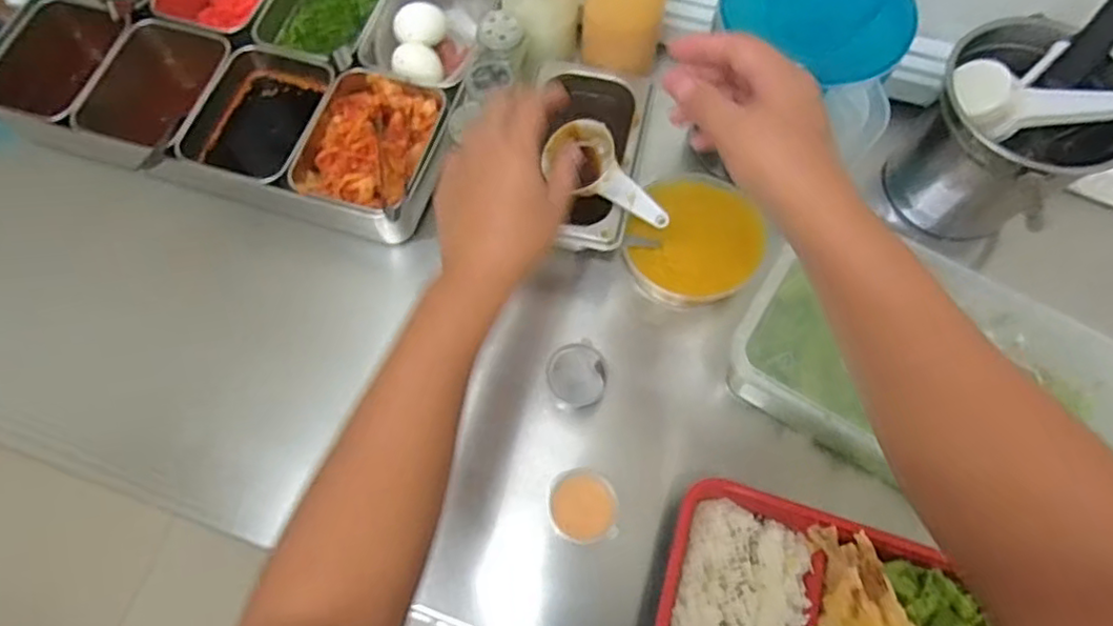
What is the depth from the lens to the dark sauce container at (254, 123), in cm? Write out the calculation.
Opposite edges: (285, 56), (223, 171)
True span parallel to the image plane ≈ 11.9 cm
Span in pixels = √((285 − 223)² + (171 − 56)²) = 131 px
Focal length ≈ 670 px
Depth = focal length × true span / span in pixels = 670 × 11.9 / 131 = 60.9 cm
